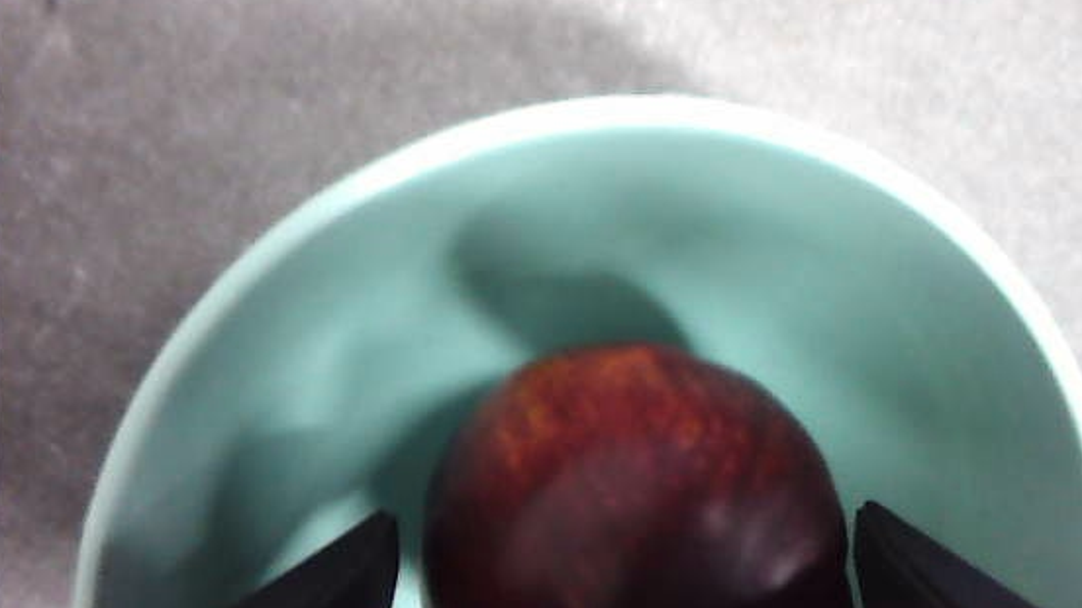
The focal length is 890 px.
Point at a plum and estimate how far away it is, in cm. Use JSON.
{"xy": [641, 567], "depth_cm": 9.8}
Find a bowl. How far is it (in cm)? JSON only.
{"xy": [283, 357], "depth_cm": 11.4}
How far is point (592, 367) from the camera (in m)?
0.113
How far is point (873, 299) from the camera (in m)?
0.129
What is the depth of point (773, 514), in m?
0.103
